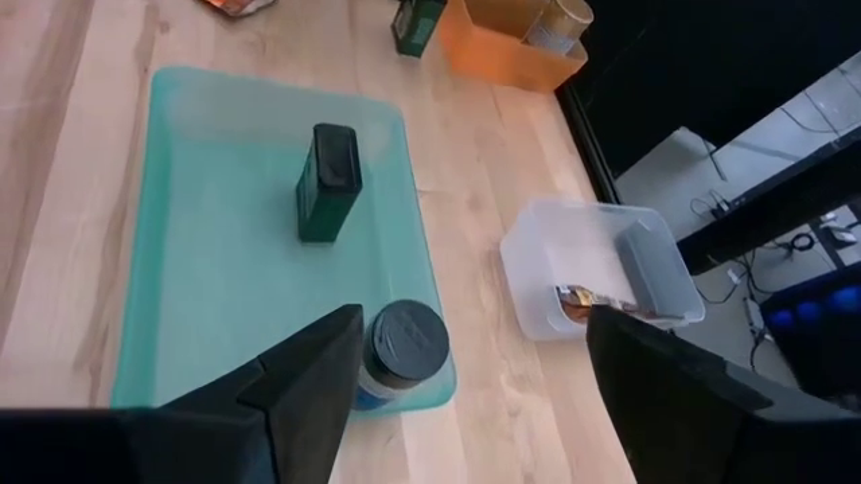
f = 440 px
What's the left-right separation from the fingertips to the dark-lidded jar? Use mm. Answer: Left 26 mm
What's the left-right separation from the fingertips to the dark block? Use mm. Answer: Left 80 mm
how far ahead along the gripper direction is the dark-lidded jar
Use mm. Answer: 96 mm
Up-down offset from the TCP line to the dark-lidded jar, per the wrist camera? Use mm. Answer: Down 73 mm
